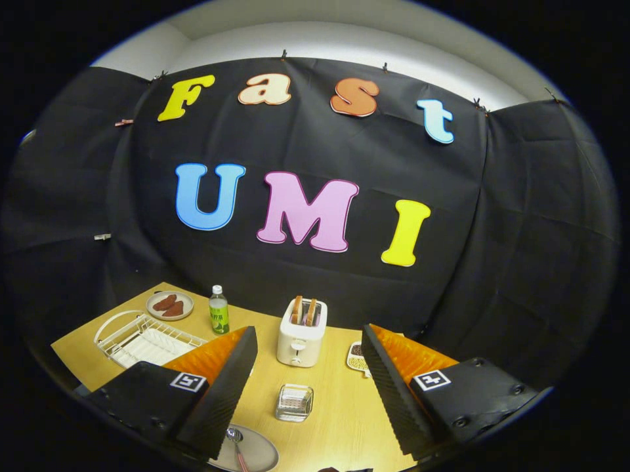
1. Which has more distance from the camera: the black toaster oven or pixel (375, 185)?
I can't answer that: there isn't a black toaster oven in the photo.
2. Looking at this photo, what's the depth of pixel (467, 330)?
Estimated at 26.6 in.
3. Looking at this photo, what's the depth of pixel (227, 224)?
That's 30.9 in.
